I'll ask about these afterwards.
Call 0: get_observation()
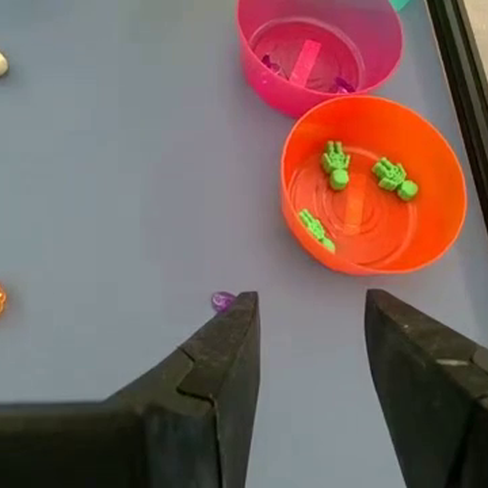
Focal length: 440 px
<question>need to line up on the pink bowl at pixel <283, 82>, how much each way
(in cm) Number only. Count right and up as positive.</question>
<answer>0.0, 5.2</answer>
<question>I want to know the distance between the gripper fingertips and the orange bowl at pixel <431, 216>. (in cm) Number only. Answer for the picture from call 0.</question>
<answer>21.2</answer>
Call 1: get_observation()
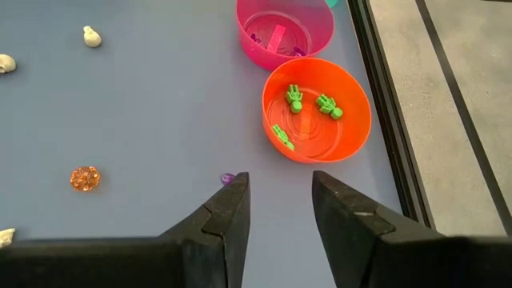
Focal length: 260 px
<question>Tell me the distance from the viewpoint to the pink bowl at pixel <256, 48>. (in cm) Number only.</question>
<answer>29.1</answer>
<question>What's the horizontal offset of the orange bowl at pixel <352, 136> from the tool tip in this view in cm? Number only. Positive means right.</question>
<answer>9.6</answer>
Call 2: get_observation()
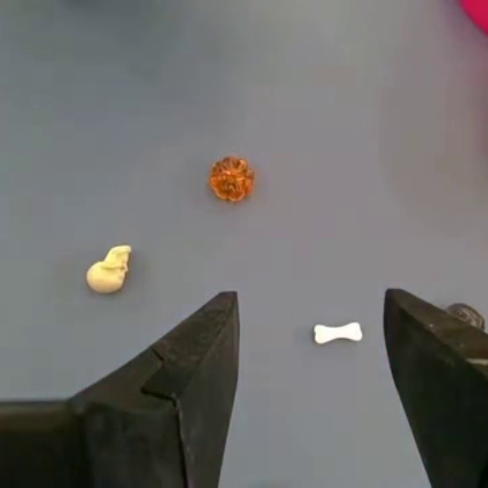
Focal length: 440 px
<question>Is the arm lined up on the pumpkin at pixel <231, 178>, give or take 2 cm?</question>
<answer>Nope.</answer>
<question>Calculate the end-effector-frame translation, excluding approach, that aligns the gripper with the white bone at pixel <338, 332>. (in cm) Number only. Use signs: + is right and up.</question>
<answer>2.5, -6.5</answer>
